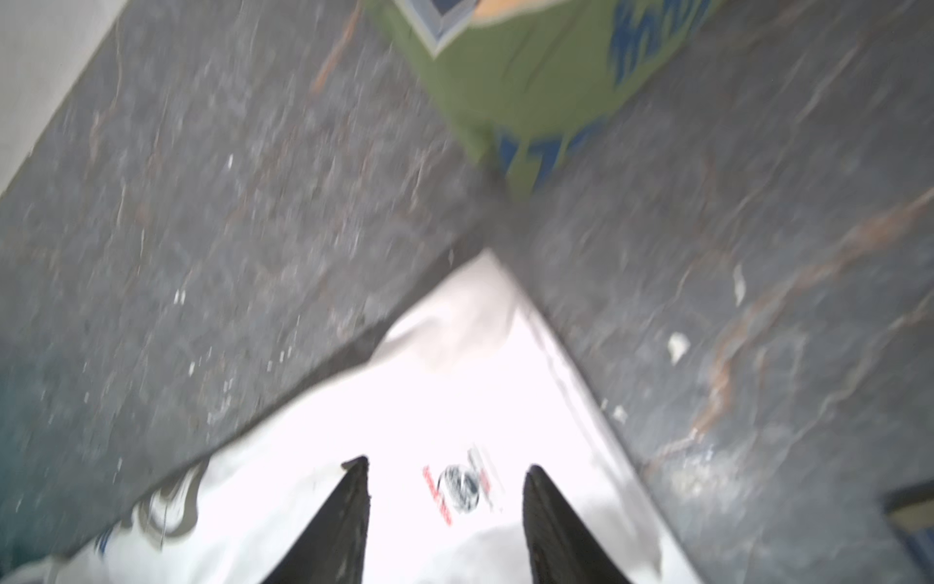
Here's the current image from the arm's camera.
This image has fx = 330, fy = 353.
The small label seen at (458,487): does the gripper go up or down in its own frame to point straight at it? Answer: Down
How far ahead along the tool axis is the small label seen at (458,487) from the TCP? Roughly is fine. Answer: About 2 in
